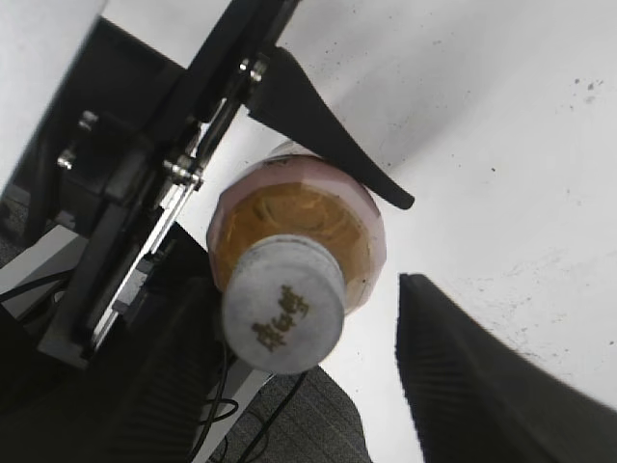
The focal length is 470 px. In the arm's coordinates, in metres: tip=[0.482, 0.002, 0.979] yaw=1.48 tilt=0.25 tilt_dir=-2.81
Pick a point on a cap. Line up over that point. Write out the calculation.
Cap: pixel (283, 304)
Where the gripper would land: (306, 312)
Error right in the image ≈ -0.005 m
Error up in the image ≈ 0.007 m
Image right, in the arm's axes = (cos(yaw), sin(yaw)) = (cos(1.48), sin(1.48)) = (0.091, 0.996)
Image up, in the arm's axes = (-sin(yaw), cos(yaw)) = (-0.996, 0.091)
Move = error right × image right + error up × image up = -0.005 × (0.091, 0.996) + 0.007 × (-0.996, 0.091) = (-0.007, -0.004) m
Target = tip + move = (0.482, 0.002) + (-0.007, -0.004) = (0.475, -0.002) m
Length of the move = √((-0.007)² + (-0.004)²) = 0.008 m
Already lined up (within 0.02 m)? 0.008 < 0.02, so yes
